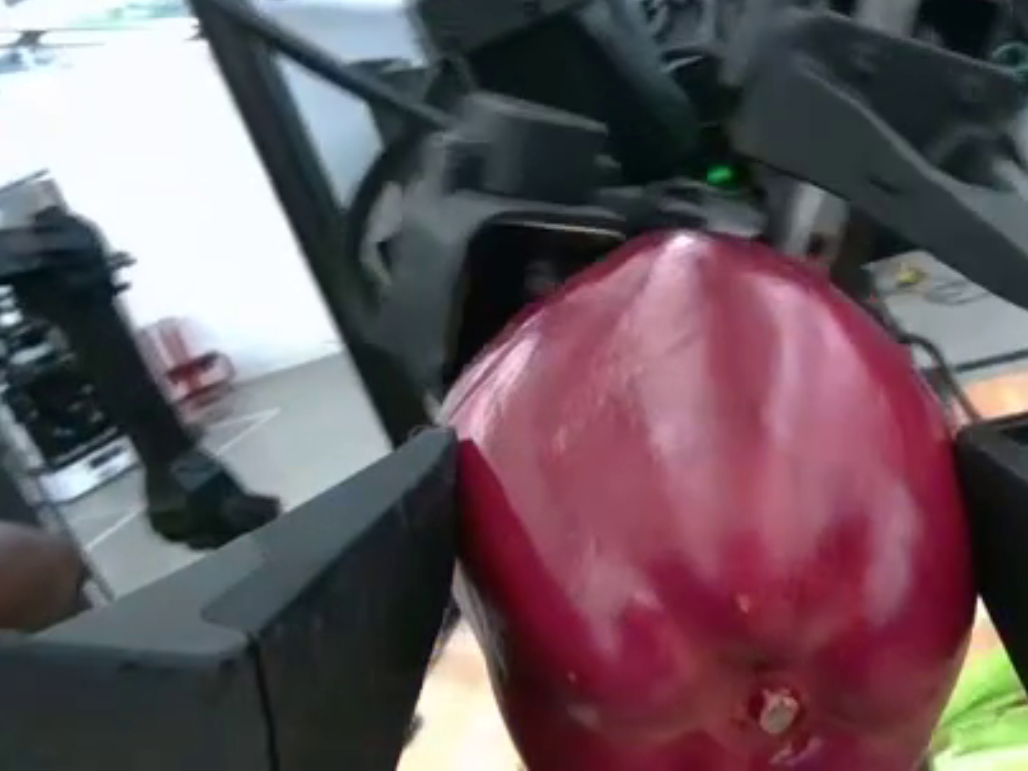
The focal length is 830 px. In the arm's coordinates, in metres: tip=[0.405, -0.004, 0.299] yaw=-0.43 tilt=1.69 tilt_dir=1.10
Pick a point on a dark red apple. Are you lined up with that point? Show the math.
Dark red apple: pixel (708, 502)
Going straight down, the gripper lands at: (718, 458)
Error right in the image: about -0.002 m
Error up in the image: about -0.024 m
Image right, in the arm's axes = (cos(yaw), sin(yaw)) = (cos(-0.43), sin(-0.43)) = (0.909, -0.417)
Image up, in the arm's axes = (-sin(yaw), cos(yaw)) = (0.417, 0.909)
Move = error right * image right + error up * image up = -0.002 * (0.909, -0.417) + (-0.024) * (0.417, 0.909) = (-0.012, -0.021) m
Goal = tip + move = (0.405, -0.004) + (-0.012, -0.021) = (0.393, -0.025) m
Length of the move = sqrt((-0.012)^2 + (-0.021)^2) = 0.024 m
Lined up (within 0.02 m)? 0.024 >= 0.02, so no
